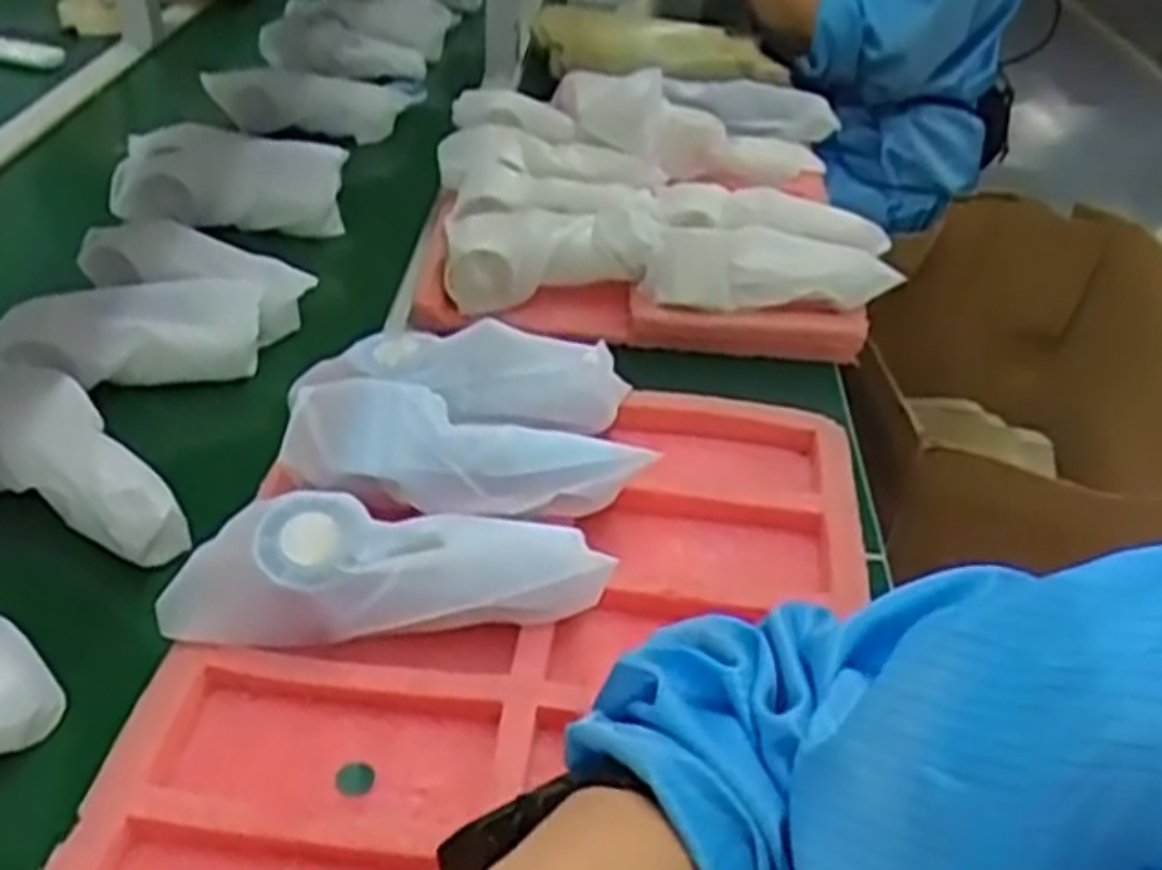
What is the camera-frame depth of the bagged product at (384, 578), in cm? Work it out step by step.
Edge pixels: (155, 602), (616, 566)
True span parallel to the image plane: about 22.6 cm
Span in pixels = sqrt((616 - 155)^2 + (602 - 566)^2) = 462 px
Focal length: about 1090 px
Distance from the camera = focal length * true span / span in pixels = 1090 * 22.6 / 462 = 53.3 cm
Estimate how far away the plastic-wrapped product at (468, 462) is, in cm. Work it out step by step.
Edge pixels: (291, 410), (616, 498)
True span parallel to the image plane: about 18.6 cm
Span in pixels = sqrt((616 - 291)^2 + (498 - 410)^2) = 337 px
Distance from the camera = focal length * true span / span in pixels = 1090 * 18.6 / 337 = 60.2 cm
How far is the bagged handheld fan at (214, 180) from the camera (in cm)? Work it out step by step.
Edge pixels: (116, 167), (338, 194)
True span parallel to the image plane: about 18.9 cm
Span in pixels = sqrt((338 - 116)^2 + (194 - 167)^2) = 224 px
Distance from the camera = focal length * true span / span in pixels = 1090 * 18.9 / 224 = 92.0 cm
